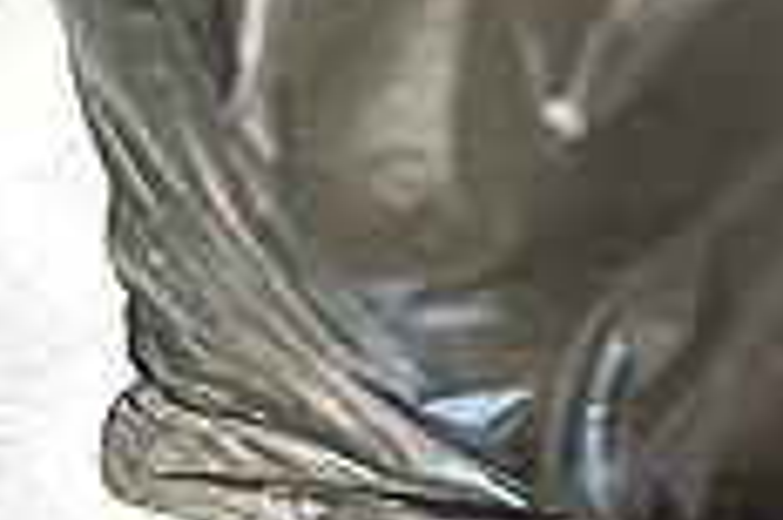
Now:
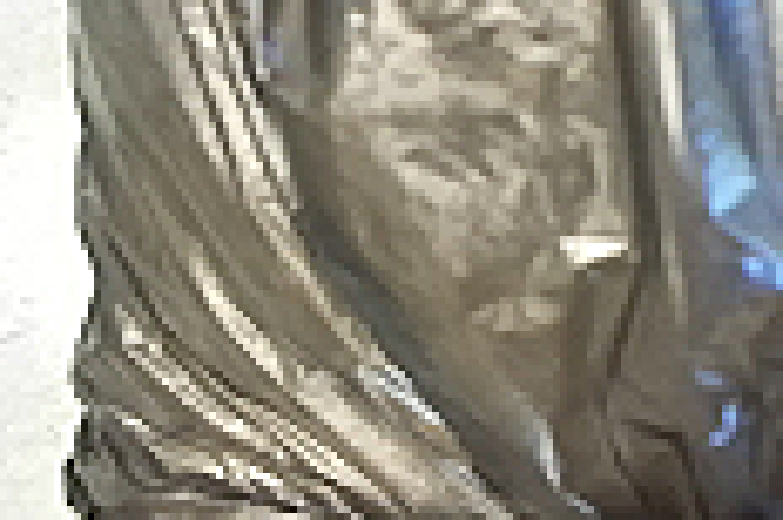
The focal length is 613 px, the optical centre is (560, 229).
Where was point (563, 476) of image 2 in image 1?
out of view
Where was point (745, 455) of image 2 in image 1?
out of view
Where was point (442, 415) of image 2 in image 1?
out of view
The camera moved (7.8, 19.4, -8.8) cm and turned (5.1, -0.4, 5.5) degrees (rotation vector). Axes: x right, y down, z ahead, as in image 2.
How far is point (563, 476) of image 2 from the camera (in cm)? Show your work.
In image 1: out of view, so can't triangulate
Estimated depth ~ 13.8 cm
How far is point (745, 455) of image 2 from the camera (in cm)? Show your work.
In image 1: out of view, so can't triangulate
Estimated depth ~ 13.5 cm
